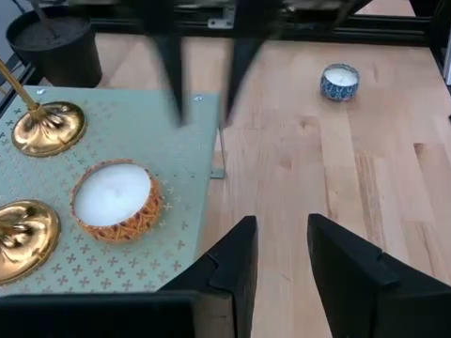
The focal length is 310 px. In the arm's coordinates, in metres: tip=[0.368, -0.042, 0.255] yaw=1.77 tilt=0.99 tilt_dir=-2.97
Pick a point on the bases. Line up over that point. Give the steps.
Bases: at (9, 238)
Going straight down, the gripper lands at: (252, 337)
Error right in the image ≈ -0.181 m
Error up in the image ≈ 0.040 m
Image right, in the arm's axes = (cos(yaw), sin(yaw)) = (cos(1.77), sin(1.77)) = (-0.198, 0.980)
Image up, in the arm's axes = (-sin(yaw), cos(yaw)) = (-0.980, -0.198)
Move = error right · image right + error up · image up = -0.181 · (-0.198, 0.980) + 0.040 · (-0.980, -0.198) = (-0.003, -0.185) m
Goal = tip + move = (0.368, -0.042) + (-0.003, -0.185) = (0.365, -0.227) m
Length of the move = √((-0.003)² + (-0.185)²) = 0.185 m
Lined up already (within 0.02 m)? 0.185 ≥ 0.02, so no
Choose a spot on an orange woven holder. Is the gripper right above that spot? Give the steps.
Orange woven holder: at (116, 199)
Going straight down, the gripper lands at: (252, 337)
Error right in the image ≈ -0.104 m
Error up in the image ≈ 0.063 m
Image right, in the arm's axes = (cos(yaw), sin(yaw)) = (cos(1.77), sin(1.77)) = (-0.198, 0.980)
Image up, in the arm's axes = (-sin(yaw), cos(yaw)) = (-0.980, -0.198)
Move = error right · image right + error up · image up = -0.104 · (-0.198, 0.980) + 0.063 · (-0.980, -0.198) = (-0.041, -0.114) m
Goal = tip + move = (0.368, -0.042) + (-0.041, -0.114) = (0.327, -0.156) m
Length of the move = √((-0.041)² + (-0.114)²) = 0.121 m
Lined up (within 0.02 m)? 0.121 ≥ 0.02, so no
